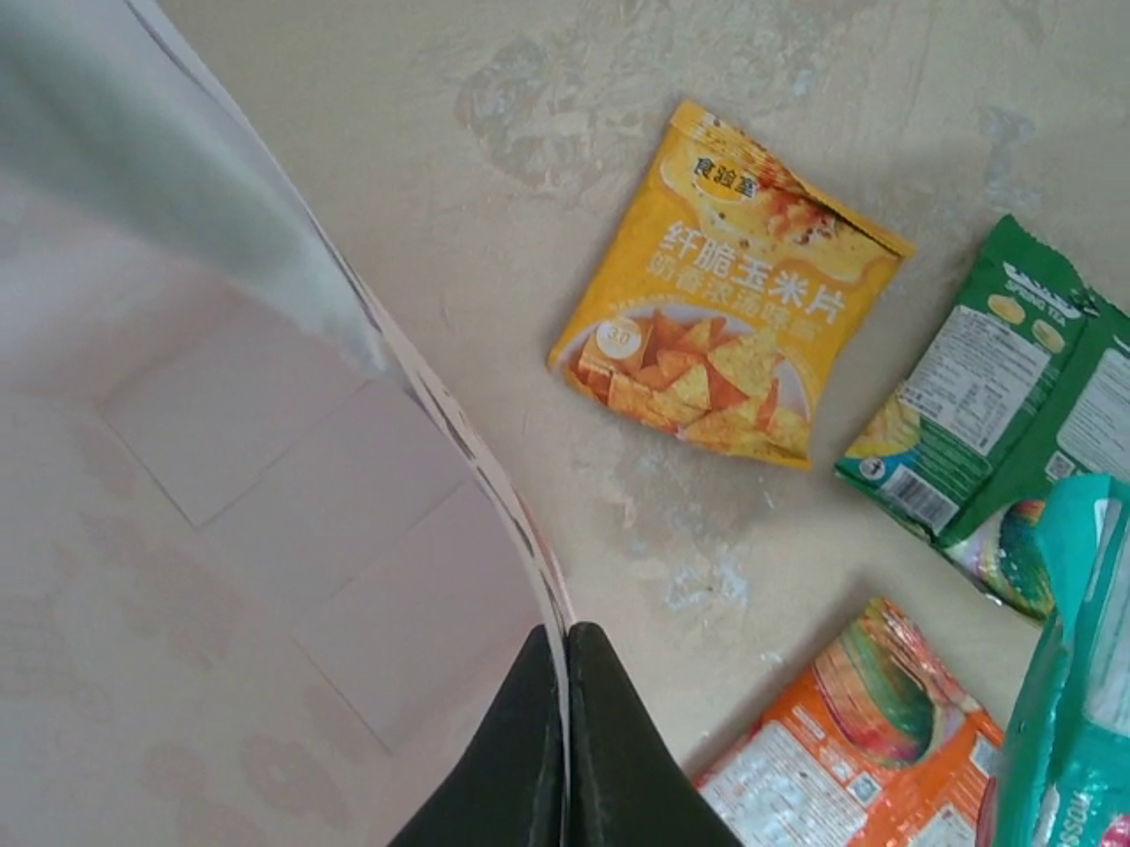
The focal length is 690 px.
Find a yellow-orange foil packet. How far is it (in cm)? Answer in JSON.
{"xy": [728, 295], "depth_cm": 32.2}
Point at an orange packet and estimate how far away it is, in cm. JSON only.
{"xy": [876, 749], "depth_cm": 31.0}
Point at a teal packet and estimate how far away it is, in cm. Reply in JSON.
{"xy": [1056, 789], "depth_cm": 17.8}
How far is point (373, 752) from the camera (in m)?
0.309
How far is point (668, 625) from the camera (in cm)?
33.2
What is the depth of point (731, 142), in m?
0.332
